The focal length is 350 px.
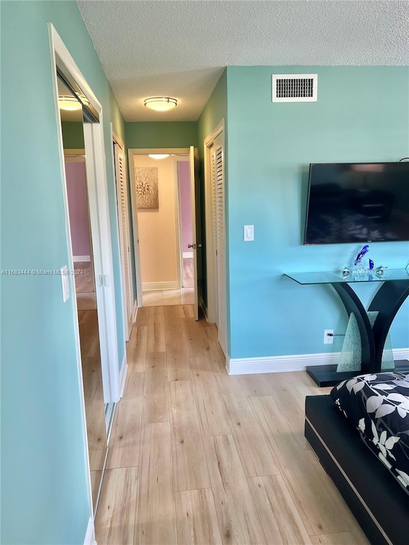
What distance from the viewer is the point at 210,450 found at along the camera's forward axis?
85.7 inches

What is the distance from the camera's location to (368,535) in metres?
1.53

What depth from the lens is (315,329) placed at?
3111 millimetres

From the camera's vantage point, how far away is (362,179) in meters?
2.75

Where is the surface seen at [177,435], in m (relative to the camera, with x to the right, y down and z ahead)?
(-0.17, 1.07, 2.32)

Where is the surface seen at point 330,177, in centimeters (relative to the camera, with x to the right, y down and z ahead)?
(98, -74, 274)

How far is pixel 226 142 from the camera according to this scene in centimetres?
282

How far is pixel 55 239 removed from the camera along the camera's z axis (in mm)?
1259

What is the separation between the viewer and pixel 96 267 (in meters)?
2.53

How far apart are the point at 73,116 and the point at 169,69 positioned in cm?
123

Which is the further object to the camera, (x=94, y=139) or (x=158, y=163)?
(x=158, y=163)

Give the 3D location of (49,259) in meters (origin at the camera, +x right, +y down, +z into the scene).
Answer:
(-0.52, -0.04, 1.18)

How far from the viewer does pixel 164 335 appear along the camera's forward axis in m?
4.04

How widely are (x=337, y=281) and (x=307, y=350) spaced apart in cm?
79

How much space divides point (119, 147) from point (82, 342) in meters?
2.66

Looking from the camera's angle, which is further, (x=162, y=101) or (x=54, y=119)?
(x=162, y=101)

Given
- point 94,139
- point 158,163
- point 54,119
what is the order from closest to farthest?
1. point 54,119
2. point 94,139
3. point 158,163

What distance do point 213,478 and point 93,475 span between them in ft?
2.11

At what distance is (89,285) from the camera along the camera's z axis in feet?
7.71

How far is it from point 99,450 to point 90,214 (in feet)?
5.01

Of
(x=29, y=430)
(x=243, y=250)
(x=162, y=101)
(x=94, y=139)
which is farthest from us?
(x=162, y=101)

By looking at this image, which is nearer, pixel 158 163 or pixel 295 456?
pixel 295 456

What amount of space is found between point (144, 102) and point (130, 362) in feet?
8.54
